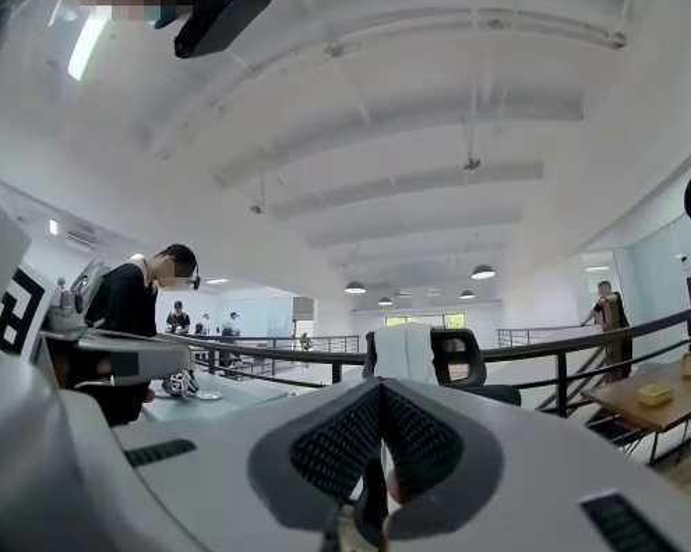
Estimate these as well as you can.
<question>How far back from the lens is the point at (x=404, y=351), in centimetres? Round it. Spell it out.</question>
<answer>Forty-two centimetres</answer>
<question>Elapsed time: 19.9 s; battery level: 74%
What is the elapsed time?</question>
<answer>The elapsed time is 19.9 s.</answer>
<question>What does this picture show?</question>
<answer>It shows a wide-angle view of a bright white indoor space with dark railings, a chair with a white cloth over its back, and several people, with part of a gripper in the foreground.</answer>
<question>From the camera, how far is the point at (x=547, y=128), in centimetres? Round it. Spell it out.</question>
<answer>One hundred seventy-eight centimetres</answer>
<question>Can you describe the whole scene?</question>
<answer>This is a large white room with a high ceiling, hanging lamps and dark railings, seen through a strongly curved wide-angle lens. A person in dark clothing stands at the left looking down near a table, and other people are further back and to the right. A dark chair with a white cloth over its back is in the middle, and a wooden table with a yellow container is on the right.</answer>
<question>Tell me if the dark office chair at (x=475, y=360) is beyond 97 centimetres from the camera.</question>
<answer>No</answer>
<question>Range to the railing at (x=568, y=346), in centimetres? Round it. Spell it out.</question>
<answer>Seventy-seven centimetres</answer>
